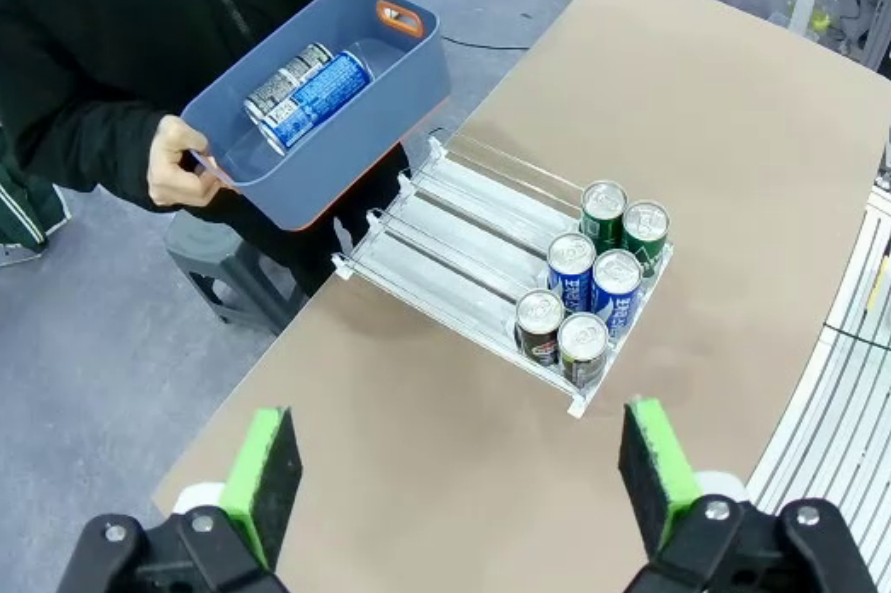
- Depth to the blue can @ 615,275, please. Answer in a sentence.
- In this image, the depth of the blue can @ 615,275 is roughly 61.7 cm.
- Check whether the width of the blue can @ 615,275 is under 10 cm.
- yes
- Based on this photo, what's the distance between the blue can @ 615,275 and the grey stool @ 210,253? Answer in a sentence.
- The estimated distance from the grey stool @ 210,253 to the blue can @ 615,275 is 116.6 cm.
